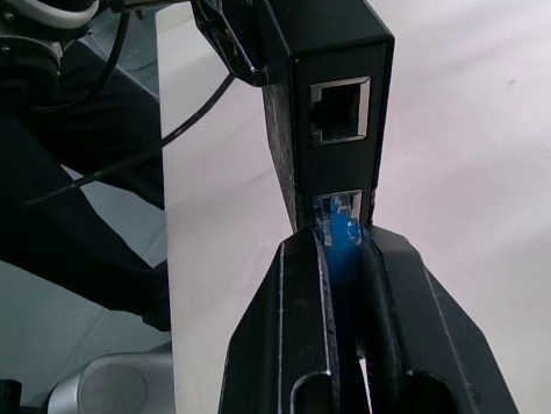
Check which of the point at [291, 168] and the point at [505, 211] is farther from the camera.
the point at [505, 211]
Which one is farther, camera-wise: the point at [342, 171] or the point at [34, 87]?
the point at [34, 87]
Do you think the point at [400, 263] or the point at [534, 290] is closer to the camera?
the point at [400, 263]
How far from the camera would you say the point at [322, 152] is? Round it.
9 cm
